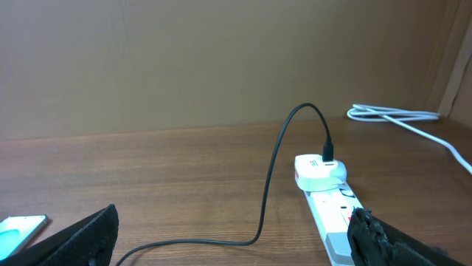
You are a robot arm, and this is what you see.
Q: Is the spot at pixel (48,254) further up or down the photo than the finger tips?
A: The spot at pixel (48,254) is further down in the photo.
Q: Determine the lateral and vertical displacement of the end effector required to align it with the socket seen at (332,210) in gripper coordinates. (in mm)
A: Shift 126 millimeters right and 147 millimeters down.
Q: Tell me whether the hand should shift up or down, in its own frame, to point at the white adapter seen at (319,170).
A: You'd move down.
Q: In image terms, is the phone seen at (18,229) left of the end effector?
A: Yes.
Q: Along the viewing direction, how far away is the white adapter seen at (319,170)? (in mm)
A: The depth is 332 millimeters.
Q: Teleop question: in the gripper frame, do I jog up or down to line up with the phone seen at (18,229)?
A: Move the gripper down.
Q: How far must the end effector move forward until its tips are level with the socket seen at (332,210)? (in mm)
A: Something like 165 millimeters.
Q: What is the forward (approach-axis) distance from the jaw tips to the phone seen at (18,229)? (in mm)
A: It's 175 millimeters.
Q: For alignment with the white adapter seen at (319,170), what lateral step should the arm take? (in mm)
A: Close to 118 millimeters right.
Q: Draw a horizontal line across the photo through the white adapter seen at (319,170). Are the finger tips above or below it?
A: In the photo, the finger tips are below the white adapter seen at (319,170).
